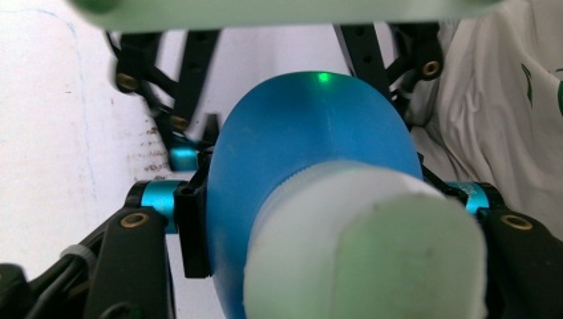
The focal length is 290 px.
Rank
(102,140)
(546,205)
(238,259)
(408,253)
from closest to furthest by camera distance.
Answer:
1. (408,253)
2. (238,259)
3. (102,140)
4. (546,205)

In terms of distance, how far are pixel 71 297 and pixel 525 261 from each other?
0.11 m

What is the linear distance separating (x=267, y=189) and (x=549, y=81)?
0.37 m

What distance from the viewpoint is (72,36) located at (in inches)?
10.29

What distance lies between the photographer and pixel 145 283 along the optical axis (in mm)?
64

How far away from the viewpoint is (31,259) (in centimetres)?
26.4

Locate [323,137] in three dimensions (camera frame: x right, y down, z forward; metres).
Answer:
(0.012, -0.007, 0.086)

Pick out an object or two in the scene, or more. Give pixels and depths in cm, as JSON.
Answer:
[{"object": "cap", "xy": [359, 254], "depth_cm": 5.7}]

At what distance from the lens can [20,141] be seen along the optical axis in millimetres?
260

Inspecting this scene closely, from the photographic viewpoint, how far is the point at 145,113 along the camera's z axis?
26.9 centimetres

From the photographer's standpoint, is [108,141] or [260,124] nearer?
[260,124]

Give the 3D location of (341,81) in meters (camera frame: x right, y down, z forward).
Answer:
(0.020, -0.025, 0.094)

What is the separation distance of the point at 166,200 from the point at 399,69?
0.303 feet

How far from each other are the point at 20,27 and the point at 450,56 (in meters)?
0.49

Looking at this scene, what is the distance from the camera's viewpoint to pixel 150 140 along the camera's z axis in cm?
27.0

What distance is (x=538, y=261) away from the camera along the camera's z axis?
70 mm

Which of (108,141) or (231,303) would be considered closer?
(231,303)

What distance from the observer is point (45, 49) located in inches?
10.23
